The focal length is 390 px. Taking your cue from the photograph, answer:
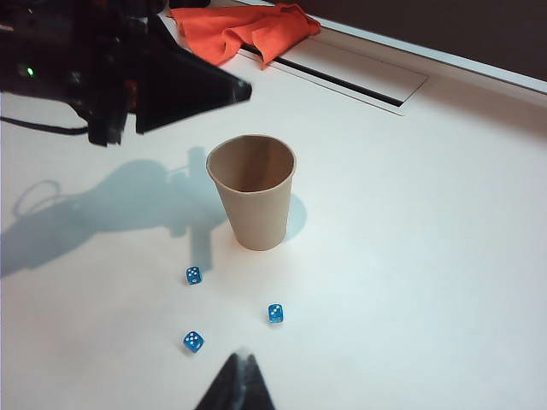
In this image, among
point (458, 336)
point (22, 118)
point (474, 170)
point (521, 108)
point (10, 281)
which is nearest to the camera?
point (458, 336)

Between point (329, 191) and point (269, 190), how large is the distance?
138mm

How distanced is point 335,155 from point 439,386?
0.877 feet

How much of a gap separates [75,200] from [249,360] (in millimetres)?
272

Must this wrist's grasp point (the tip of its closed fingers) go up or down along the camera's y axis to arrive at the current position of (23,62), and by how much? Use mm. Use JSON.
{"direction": "up", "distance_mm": 120}

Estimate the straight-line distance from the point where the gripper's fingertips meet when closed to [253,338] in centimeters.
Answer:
23.7

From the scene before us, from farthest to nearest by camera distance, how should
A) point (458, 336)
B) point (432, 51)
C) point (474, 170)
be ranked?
1. point (432, 51)
2. point (474, 170)
3. point (458, 336)

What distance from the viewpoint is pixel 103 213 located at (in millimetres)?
421

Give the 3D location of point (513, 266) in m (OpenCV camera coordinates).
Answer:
(0.212, 0.057, 0.353)

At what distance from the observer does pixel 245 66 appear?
614 mm

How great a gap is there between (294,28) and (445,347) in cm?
53.0

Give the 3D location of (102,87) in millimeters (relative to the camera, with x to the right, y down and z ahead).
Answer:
(-109, -72, 241)

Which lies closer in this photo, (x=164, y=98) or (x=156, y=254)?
(x=164, y=98)

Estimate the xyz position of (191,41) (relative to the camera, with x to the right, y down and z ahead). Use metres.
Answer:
(-0.147, -0.273, 0.656)

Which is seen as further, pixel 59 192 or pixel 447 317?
pixel 59 192

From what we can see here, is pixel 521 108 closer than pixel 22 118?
Yes

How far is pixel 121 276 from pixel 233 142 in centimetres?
16.5

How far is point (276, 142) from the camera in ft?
1.129

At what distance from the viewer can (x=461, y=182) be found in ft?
1.396

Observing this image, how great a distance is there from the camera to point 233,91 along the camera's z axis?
0.281 meters

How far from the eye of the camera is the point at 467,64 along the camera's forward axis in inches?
22.89

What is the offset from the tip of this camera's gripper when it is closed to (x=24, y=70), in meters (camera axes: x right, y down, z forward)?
(-0.142, -0.116, 0.135)

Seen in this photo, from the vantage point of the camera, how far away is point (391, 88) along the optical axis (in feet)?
1.810

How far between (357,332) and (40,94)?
0.286 metres

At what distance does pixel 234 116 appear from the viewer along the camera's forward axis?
1.732 ft

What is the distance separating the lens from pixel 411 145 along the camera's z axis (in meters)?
0.469

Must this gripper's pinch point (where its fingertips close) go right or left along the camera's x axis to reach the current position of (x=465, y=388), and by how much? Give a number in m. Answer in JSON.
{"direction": "right", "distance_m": 0.147}
